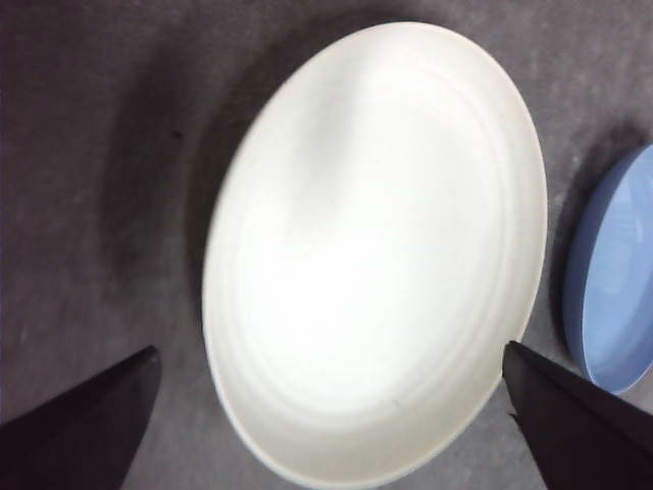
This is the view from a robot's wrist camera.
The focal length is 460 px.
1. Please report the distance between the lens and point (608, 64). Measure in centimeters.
32.8 centimeters
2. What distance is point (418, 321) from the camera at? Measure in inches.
9.9 inches
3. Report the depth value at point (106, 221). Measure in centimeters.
15.5 centimeters
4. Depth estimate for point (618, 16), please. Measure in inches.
12.8 inches
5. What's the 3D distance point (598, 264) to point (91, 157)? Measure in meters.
0.351 meters
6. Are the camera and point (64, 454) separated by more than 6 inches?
No
